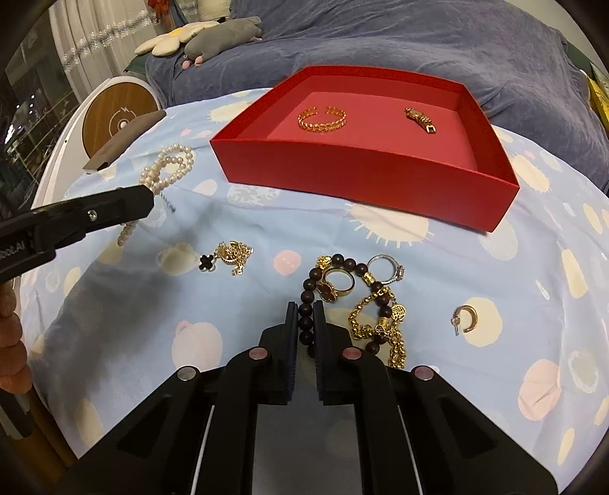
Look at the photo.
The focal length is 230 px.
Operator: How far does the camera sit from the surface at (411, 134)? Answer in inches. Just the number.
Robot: 8.6
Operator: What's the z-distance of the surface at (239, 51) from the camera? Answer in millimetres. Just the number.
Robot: 729
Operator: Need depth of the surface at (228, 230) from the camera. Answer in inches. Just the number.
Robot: 6.9
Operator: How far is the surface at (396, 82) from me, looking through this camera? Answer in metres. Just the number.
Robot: 0.257
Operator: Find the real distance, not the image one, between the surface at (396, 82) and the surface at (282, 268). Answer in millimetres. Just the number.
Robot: 307
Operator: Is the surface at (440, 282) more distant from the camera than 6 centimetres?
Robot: Yes.
